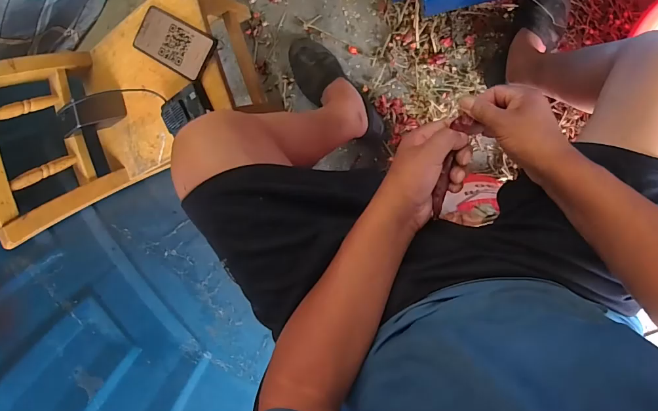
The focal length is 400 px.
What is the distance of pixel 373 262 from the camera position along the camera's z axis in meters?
0.39

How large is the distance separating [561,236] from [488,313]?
147 mm

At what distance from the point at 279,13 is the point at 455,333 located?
788 mm

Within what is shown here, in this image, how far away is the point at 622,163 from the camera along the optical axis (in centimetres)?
34.8

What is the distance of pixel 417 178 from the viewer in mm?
394

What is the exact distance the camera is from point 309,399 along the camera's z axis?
1.139 ft

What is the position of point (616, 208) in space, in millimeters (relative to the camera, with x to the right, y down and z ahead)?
(257, -1, 297)

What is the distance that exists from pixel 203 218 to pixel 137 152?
327 mm

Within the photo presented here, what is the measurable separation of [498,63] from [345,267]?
628mm

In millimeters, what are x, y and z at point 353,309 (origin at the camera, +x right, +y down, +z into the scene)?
(22, 100, 380)

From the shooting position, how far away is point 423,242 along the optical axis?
1.460 feet

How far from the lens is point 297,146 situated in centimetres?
53.8

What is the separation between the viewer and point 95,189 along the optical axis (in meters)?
0.61

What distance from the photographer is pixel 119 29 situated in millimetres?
612

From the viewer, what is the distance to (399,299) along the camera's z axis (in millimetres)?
410

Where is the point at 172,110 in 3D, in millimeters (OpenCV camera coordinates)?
(-248, -144, 577)
